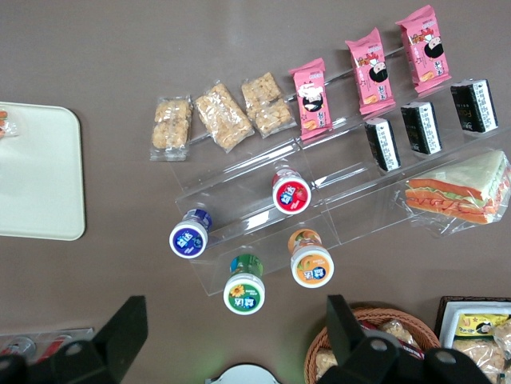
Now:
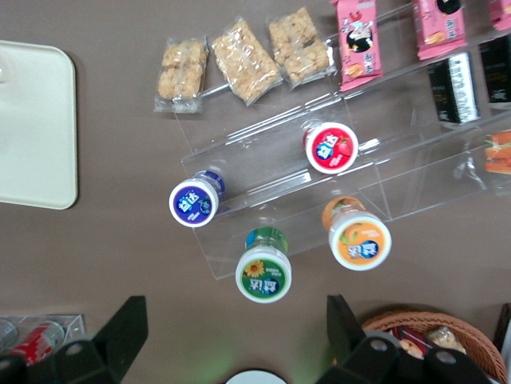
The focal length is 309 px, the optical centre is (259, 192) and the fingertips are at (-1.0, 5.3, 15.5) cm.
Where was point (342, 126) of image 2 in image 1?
[298, 180]
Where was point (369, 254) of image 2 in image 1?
[319, 276]
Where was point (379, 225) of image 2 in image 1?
[325, 255]
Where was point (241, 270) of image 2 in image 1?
[227, 292]
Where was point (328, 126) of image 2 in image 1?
[288, 180]
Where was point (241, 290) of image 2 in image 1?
[228, 306]
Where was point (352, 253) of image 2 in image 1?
[307, 276]
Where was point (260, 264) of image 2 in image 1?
[241, 288]
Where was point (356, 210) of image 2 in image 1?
[310, 242]
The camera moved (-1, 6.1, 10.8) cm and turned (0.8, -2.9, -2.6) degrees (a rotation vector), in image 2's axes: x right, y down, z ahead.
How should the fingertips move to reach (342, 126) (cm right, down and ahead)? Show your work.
Match in image 1: (298, 180)
Lens distortion: small
With the camera's turn undone = (298, 180) rotated by (-0.8, 2.9, 2.6) degrees = (314, 186)
Parallax in y = 186 - 126 = 60 px
Pixels from centre = 186 - 192 = -6 px
Depth = (focal length * move down - pixels from centre * move ahead) / parallax = (309 * 6.1 - (-6) * 10.8) / 60 = (1884.9 - (-64.8)) / 60 = 1949.7 / 60 = 32.5 cm
Right of the camera = (x - centre x) * depth / focal length = (342 - 259) * 32.5 / 309 = 8.7 cm
Down from the camera = (y - centre y) * depth / focal length = (126 - 192) * 32.5 / 309 = -6.9 cm
Offset = (right, down, depth) - fingertips = (8.7, -6.9, 32.5) - (-1.0, 5.3, 15.5) = (9.7, -12.2, 17.0) cm
Between the fingers? no
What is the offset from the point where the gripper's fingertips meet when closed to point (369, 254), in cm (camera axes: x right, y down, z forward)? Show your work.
Match in image 1: (319, 276)
Lens distortion: small
With the camera's turn undone = (319, 276) rotated by (-0.8, 2.9, 2.6) degrees = (332, 285)
Parallax in x = 332 - 369 = -37 px
Pixels from centre = 332 - 259 = 73 px
Depth = (focal length * move right - pixels from centre * move ahead) / parallax = (309 * (-1) - 73 * 10.8) / (-37) = (-309 - 788.4) / (-37) = -1097.4 / (-37) = 29.7 cm
Right of the camera = (x - centre x) * depth / focal length = (369 - 259) * 29.7 / 309 = 10.6 cm
Down from the camera = (y - centre y) * depth / focal length = (254 - 192) * 29.7 / 309 = 6.0 cm
Offset = (right, down, depth) - fingertips = (10.6, 6.0, 29.7) - (-1.0, 5.3, 15.5) = (11.6, 0.7, 14.2) cm
Between the fingers? no
